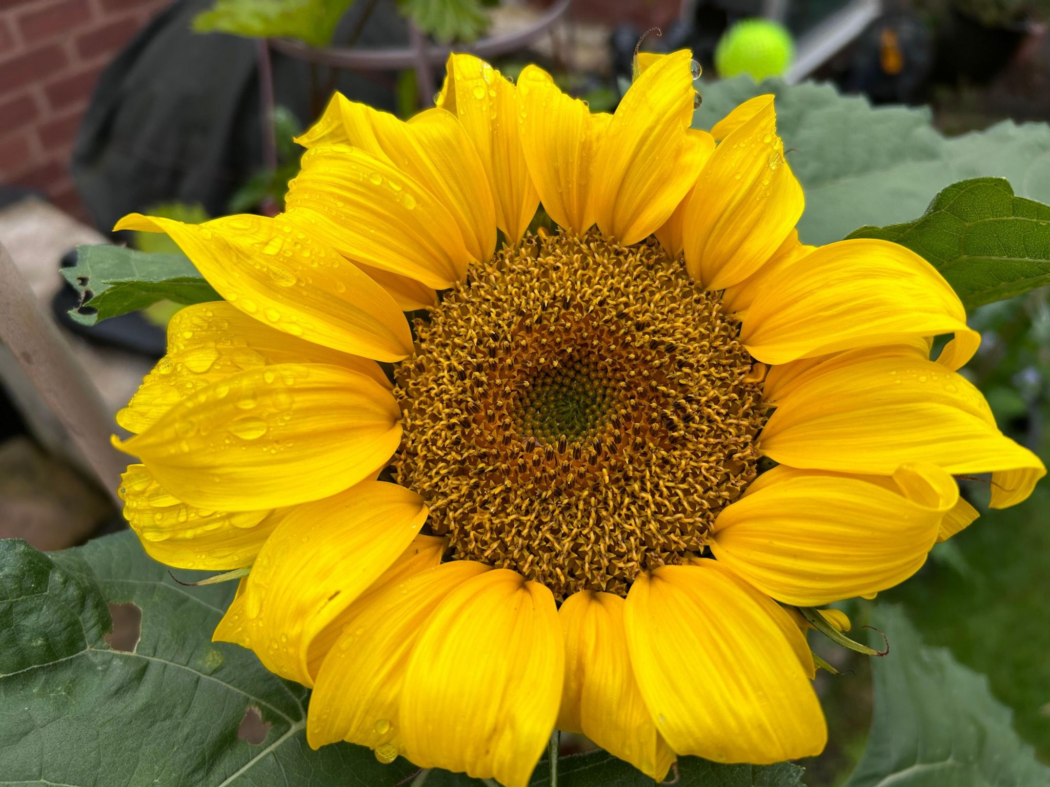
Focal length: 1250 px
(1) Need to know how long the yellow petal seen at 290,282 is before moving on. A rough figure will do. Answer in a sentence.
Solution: The span of the yellow petal seen at 290,282 along its longest direction is 9 cm.
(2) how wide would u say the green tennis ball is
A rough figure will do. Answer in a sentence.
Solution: To grasp the green tennis ball, the gripper must open about 6 cm.
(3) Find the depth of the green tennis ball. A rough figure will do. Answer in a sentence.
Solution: Seen from the camera, the green tennis ball lies at a depth of 87 cm.
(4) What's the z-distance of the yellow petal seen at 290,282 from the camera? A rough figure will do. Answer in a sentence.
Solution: Along the camera's viewing axis, the yellow petal seen at 290,282 is 35 cm out.
